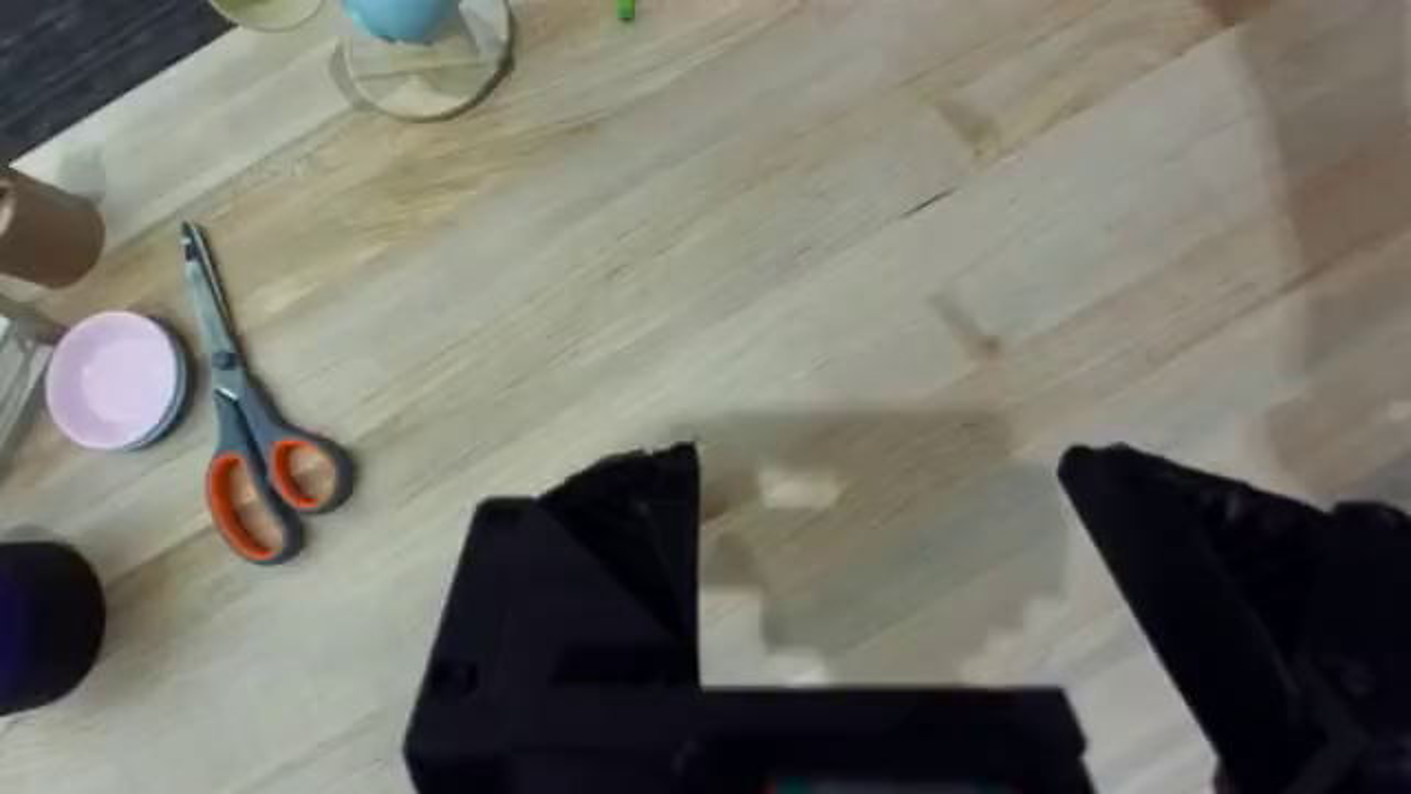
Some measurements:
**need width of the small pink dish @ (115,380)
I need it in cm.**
roughly 8.7 cm

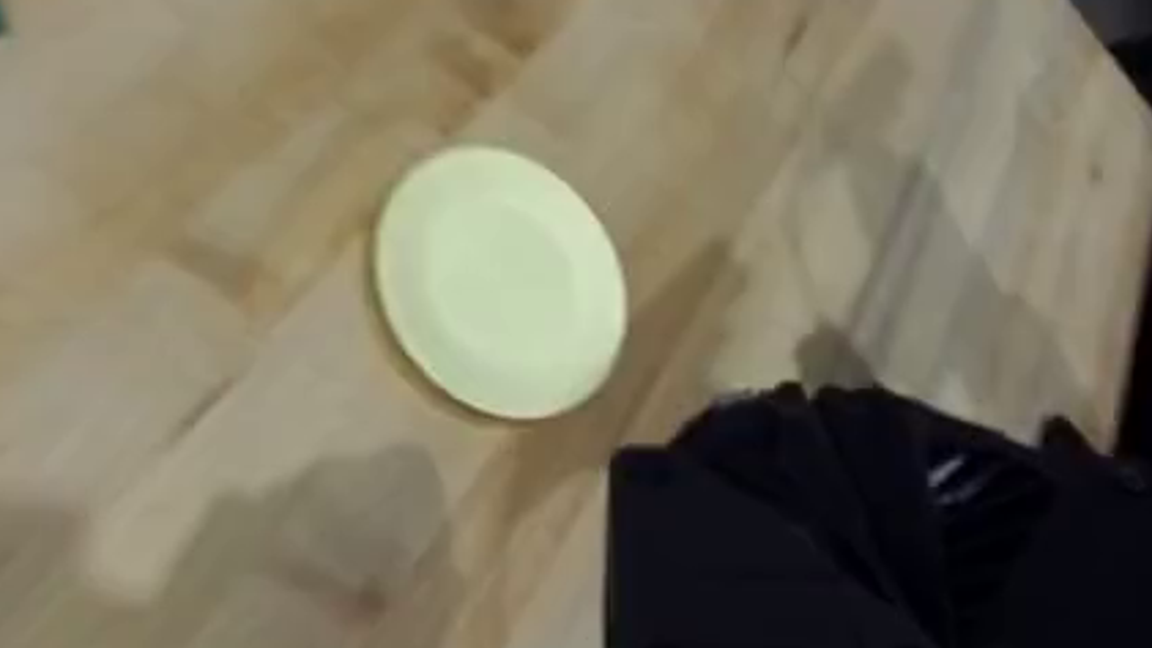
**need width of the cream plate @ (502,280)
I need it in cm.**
roughly 11.6 cm

